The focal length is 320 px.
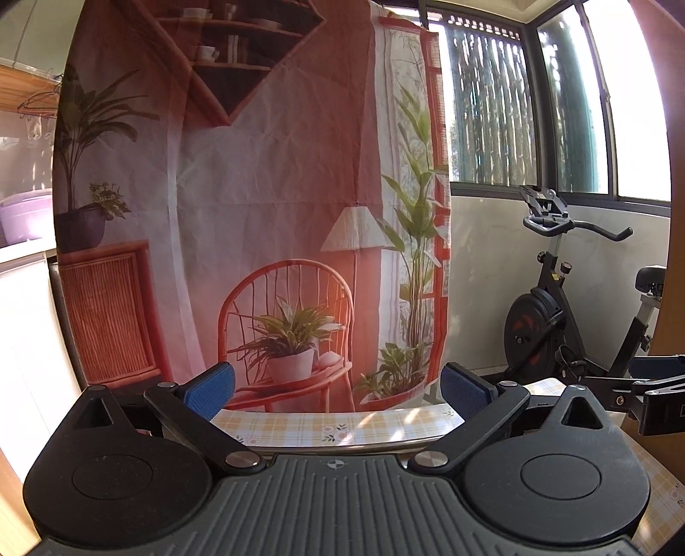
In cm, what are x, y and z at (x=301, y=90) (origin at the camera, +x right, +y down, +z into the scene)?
(-8.8, -50.4, 69.7)

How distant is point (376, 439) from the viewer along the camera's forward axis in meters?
0.583

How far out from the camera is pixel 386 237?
38.00 inches

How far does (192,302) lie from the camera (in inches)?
25.82

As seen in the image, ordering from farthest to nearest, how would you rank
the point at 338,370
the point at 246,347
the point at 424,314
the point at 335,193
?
the point at 424,314, the point at 338,370, the point at 335,193, the point at 246,347

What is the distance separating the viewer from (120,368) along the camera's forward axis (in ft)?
1.853

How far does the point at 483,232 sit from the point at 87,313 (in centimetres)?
166.8

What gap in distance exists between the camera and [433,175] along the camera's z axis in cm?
105.4

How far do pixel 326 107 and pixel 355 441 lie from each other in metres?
0.798

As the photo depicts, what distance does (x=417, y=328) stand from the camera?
3.742 feet

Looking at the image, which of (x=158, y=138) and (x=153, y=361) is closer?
(x=158, y=138)

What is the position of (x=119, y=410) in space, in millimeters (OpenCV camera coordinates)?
(-63, 35, 73)

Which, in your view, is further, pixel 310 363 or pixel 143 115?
pixel 310 363

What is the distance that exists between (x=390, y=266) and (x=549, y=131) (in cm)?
151.3

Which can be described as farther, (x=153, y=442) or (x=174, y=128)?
(x=174, y=128)

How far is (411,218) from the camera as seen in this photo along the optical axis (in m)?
1.019

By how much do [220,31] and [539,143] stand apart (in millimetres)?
1821

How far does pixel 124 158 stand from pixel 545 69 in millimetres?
2240

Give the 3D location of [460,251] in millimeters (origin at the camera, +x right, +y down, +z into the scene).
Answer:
(633, -196, 1548)

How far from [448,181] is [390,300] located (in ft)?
1.700

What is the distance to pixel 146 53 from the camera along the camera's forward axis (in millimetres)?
456

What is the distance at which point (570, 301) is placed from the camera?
129.0 cm

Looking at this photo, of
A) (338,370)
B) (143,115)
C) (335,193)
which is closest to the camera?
(143,115)
